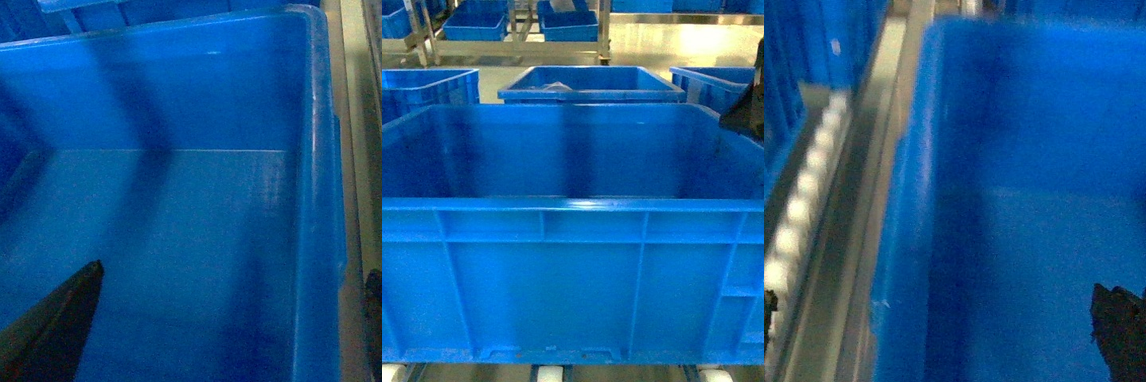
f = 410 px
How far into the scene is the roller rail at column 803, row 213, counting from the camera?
0.402m
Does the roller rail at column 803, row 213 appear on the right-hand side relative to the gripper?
no
